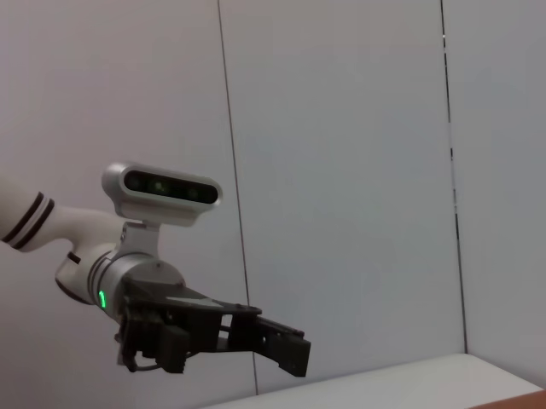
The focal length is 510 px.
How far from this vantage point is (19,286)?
2.635ft

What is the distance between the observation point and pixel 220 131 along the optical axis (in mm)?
872

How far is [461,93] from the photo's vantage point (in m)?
0.943

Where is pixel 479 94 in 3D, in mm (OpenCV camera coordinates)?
(350, -194, 906)

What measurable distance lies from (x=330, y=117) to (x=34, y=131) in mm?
485

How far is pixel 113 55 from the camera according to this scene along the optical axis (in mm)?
824

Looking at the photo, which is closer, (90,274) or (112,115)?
(90,274)

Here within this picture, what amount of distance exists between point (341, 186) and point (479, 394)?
0.409 metres

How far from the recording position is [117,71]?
0.827 metres

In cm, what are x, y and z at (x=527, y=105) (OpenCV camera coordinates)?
(39.5, -16.0, 82.8)

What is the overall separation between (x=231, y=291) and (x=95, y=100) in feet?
1.263

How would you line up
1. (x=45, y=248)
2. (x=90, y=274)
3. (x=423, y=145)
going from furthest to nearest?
(x=423, y=145) > (x=45, y=248) > (x=90, y=274)

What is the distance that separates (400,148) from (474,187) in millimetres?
149

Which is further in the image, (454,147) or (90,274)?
(454,147)

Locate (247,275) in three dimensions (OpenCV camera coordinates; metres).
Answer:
(-0.054, 0.122, 0.899)

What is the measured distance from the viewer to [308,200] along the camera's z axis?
0.922 meters

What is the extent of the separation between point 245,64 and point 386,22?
271mm

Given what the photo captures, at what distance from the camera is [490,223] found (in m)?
0.921

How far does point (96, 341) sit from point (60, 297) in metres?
0.091

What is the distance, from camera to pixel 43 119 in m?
0.803

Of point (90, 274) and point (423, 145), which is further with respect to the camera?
point (423, 145)

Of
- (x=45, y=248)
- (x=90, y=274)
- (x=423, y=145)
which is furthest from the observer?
(x=423, y=145)

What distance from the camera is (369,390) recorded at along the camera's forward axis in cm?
88.2
